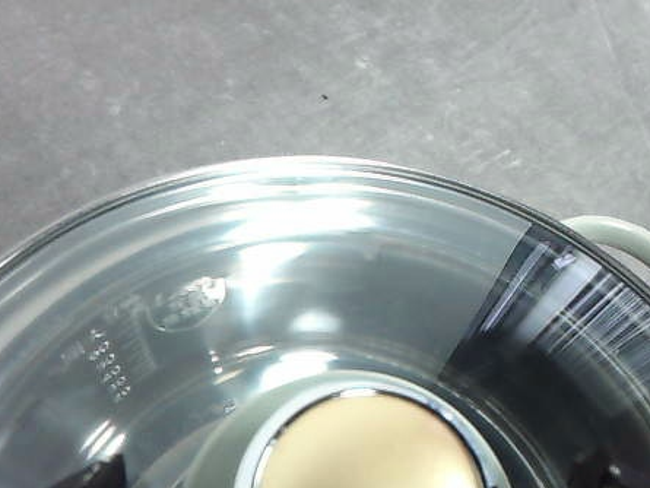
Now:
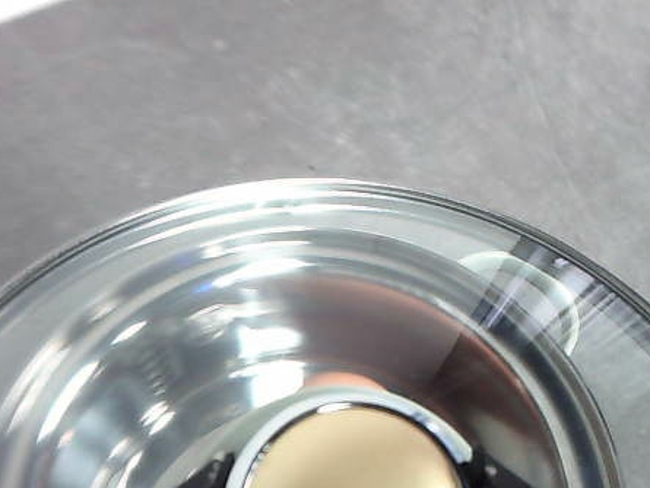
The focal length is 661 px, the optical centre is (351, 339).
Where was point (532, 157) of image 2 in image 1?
[597, 95]
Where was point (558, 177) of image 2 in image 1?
[629, 122]
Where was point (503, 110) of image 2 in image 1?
[562, 35]
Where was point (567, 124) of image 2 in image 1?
[639, 57]
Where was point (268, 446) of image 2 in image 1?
moved
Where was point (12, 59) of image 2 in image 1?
out of view
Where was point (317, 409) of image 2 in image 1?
moved
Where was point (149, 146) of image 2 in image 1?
[122, 62]
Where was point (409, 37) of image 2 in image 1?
out of view
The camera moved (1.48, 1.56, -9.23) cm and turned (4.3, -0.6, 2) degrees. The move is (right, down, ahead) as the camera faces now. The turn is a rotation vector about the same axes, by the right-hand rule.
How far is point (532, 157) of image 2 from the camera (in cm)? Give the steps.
Same point in image 1: (597, 95)
Lens distortion: small
Corrected for the turn = (597, 95) rotated by (-4.3, 0.6, -2) degrees = (591, 141)
Parallax in x = 591 - 532 = 59 px
Pixels from centre = 591 - 351 = 240 px
Depth = (focal length * move right - pixels from centre * move ahead) / parallax = (661 * 1.48 - 240 * (-9.23)) / 59 = (978.28 - (-2215.2)) / 59 = 3193.48 / 59 = 54.1 cm
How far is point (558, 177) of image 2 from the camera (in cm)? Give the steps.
Same point in image 1: (629, 122)
Lens distortion: small
Corrected for the turn = (629, 122) rotated by (-4.3, 0.6, -2) degrees = (624, 165)
Parallax in x = 624 - 558 = 66 px
Pixels from centre = 624 - 351 = 273 px
Depth = (focal length * move right - pixels from centre * move ahead) / parallax = (661 * 1.48 - 273 * (-9.23)) / 66 = (978.28 - (-2519.79)) / 66 = 3498.07 / 66 = 53.0 cm
